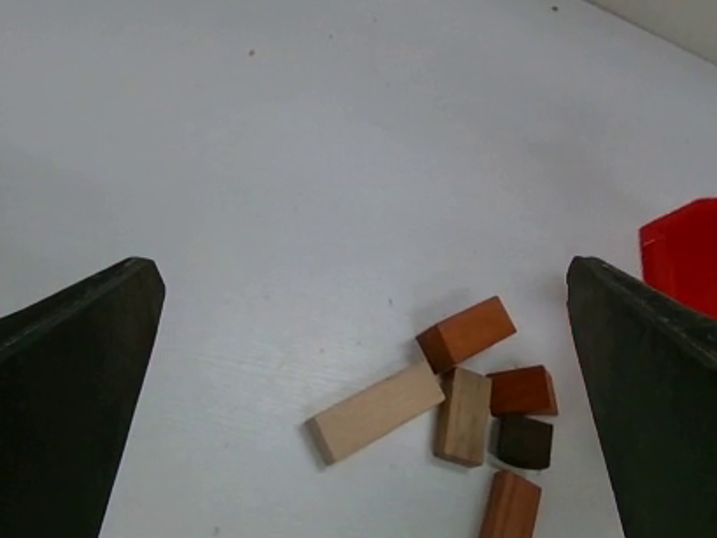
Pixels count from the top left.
if the fingers only open to 50 millimeters, is the orange-brown block at pixel x=465, y=333 too wide for them? Answer yes or no.
Answer:
no
Image-space vertical direction needed to move the small dark brown block at pixel x=525, y=440 onto the orange-brown block at pixel x=465, y=333: up or down?
Answer:
up
Quick check: is the small dark brown block at pixel x=525, y=440 more than 90 millimeters wide? Answer yes or no.
Answer:
no
Which side of the image should the small dark brown block at pixel x=525, y=440 move toward to become horizontally centred?
Answer:
left
